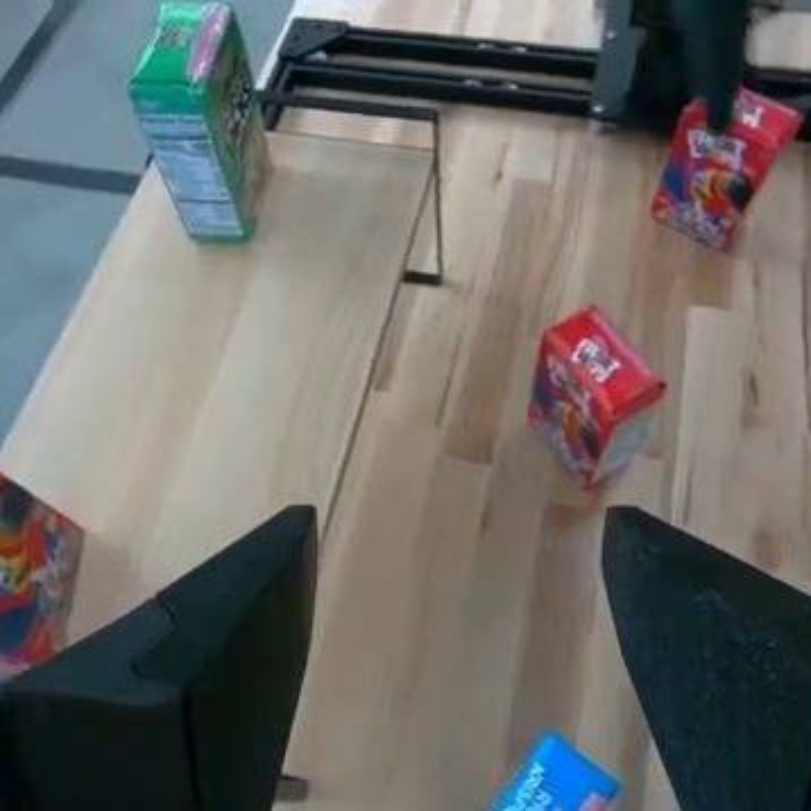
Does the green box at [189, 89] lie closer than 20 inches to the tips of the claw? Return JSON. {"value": true}
